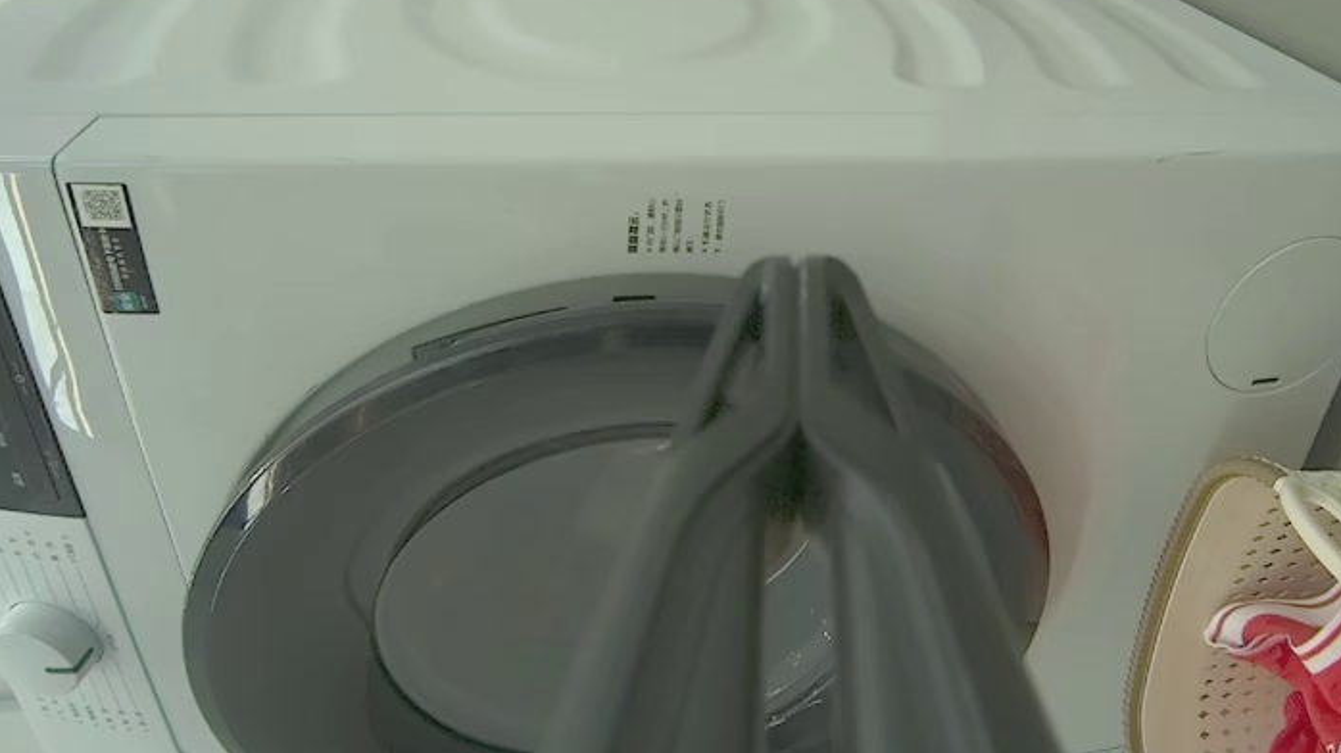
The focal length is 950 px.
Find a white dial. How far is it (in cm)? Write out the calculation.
Pixel: (43, 646)
Endpoints: (4, 619), (79, 679)
Size in the image = sqrt((79 - 4)^2 + (679 - 619)^2) = 96 px
Actual size: about 5.0 cm
Depth = focal length * actual size / size in the image = 950 * 5.0 / 96 = 49.5 cm
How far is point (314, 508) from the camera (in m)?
0.444
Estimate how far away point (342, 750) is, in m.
0.550
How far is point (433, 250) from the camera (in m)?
0.437
